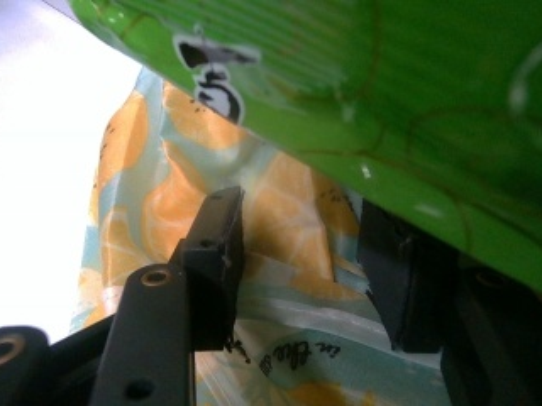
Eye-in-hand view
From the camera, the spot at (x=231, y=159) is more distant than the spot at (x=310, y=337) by two centimetres.
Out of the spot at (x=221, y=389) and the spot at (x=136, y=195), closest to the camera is the spot at (x=221, y=389).
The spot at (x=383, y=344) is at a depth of eight centimetres.
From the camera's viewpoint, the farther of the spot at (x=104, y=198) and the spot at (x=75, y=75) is the spot at (x=75, y=75).
